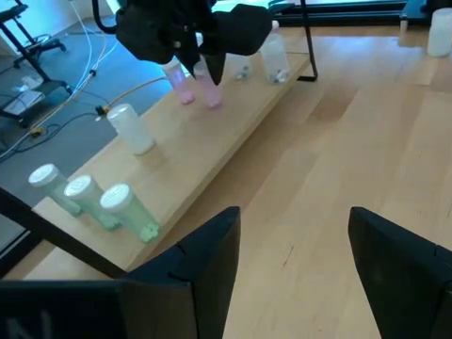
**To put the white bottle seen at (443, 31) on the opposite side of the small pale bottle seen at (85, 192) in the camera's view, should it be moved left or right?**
left

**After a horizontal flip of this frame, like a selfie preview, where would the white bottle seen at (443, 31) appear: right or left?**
left

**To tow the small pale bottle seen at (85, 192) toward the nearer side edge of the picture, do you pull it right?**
no

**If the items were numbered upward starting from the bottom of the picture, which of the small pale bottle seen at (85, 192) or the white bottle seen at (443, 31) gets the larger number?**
the white bottle

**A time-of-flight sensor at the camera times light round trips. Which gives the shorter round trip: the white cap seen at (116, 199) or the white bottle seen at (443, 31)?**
the white cap

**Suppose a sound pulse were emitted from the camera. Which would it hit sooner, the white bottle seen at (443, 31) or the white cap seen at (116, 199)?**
the white cap

